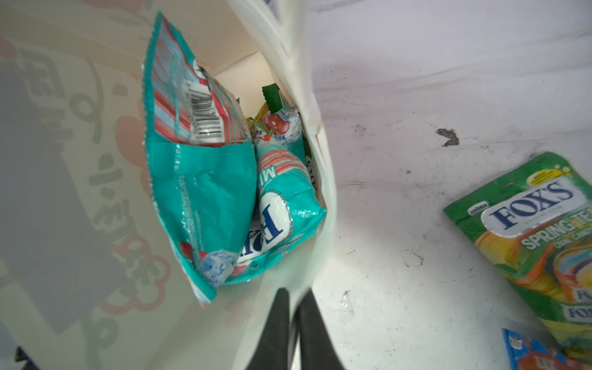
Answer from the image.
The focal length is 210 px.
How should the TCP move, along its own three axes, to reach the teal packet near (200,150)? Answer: In the gripper frame, the offset from the fingertips to the teal packet near (200,150) is 4.7 cm to the left, 5.1 cm up and 4.3 cm forward.
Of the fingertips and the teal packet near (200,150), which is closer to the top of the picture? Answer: The teal packet near (200,150) is closer to the top edge than the fingertips.
